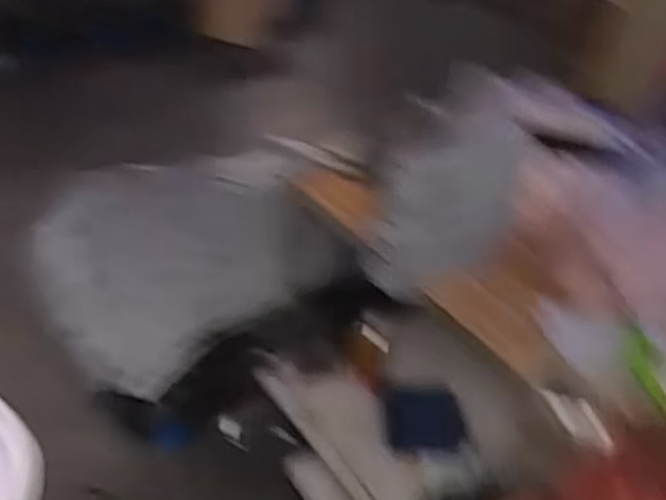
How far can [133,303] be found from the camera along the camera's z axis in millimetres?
1418

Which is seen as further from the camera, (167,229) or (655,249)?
(167,229)

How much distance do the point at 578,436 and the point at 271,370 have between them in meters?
0.90

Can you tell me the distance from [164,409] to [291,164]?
0.62 metres

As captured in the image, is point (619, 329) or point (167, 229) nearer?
point (619, 329)

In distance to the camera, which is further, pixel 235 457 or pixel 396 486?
pixel 235 457

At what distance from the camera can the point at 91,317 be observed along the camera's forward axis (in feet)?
4.67

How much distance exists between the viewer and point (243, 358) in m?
1.53

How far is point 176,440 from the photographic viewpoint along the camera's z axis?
1.45 m

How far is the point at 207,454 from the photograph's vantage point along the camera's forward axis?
5.192 feet

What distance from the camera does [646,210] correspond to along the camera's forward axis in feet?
4.40

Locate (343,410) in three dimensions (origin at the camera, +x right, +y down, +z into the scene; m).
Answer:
(0.021, 0.317, 1.398)

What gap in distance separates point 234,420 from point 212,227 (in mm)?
455

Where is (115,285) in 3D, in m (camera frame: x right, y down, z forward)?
(-0.443, 0.072, 1.435)

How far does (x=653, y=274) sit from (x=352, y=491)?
2.264 feet

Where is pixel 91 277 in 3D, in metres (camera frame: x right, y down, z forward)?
(-0.499, 0.057, 1.462)

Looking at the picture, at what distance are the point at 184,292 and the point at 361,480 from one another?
51.1 cm

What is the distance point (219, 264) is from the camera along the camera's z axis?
148.0 cm

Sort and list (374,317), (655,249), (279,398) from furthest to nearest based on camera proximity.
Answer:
1. (279,398)
2. (374,317)
3. (655,249)

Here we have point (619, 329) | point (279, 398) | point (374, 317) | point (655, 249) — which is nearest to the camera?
point (619, 329)

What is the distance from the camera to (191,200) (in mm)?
1540

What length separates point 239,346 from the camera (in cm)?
151.3

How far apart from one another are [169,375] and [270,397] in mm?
255
